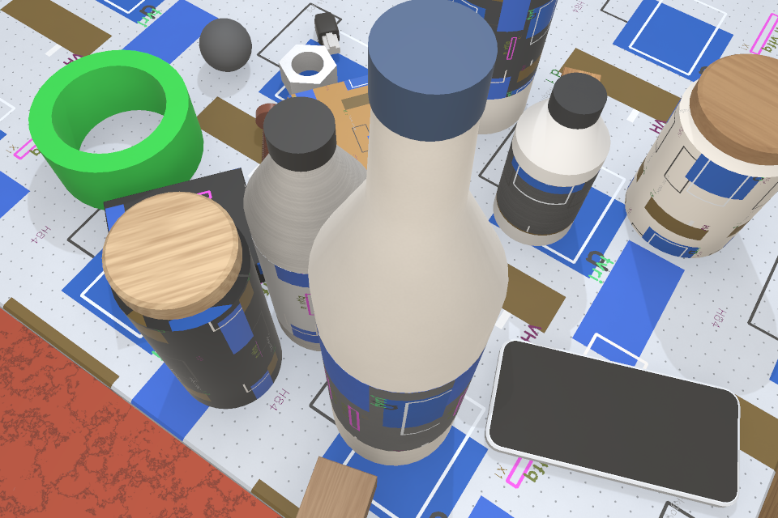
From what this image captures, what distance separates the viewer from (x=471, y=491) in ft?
1.321

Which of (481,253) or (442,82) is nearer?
(442,82)

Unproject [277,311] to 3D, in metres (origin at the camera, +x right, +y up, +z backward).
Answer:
(-0.067, -0.032, -0.415)

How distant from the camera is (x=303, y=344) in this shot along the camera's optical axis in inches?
17.15

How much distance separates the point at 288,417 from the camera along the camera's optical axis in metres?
0.420

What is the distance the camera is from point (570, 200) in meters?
0.429

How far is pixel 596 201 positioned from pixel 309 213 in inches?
10.43

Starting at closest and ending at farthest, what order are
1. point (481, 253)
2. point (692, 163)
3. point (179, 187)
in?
point (481, 253) → point (692, 163) → point (179, 187)

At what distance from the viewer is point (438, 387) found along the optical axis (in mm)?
277

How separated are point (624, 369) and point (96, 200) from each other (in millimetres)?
368

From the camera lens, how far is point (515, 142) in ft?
1.372

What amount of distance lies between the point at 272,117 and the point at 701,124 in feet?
0.804

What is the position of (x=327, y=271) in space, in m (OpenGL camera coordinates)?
(-0.021, -0.004, -0.241)

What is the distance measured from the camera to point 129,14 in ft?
1.878

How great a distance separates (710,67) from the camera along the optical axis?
0.395 metres

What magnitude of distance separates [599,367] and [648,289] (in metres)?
0.074

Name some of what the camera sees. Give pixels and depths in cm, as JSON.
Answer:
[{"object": "nut", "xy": [305, 62], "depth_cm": 54.1}, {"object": "plug", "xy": [327, 31], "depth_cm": 55.0}]

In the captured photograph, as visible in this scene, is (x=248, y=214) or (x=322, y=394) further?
(x=322, y=394)
